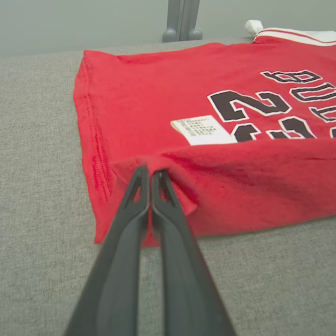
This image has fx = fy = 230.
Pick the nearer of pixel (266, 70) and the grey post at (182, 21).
Should be pixel (266, 70).

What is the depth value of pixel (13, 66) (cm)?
Depth: 27.7 cm.

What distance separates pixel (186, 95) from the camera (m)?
Depth: 0.252 m.

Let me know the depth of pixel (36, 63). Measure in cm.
Its depth is about 28.2 cm.

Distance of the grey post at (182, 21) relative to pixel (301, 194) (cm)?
It's about 58.7 cm.

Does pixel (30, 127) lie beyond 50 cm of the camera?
Nope

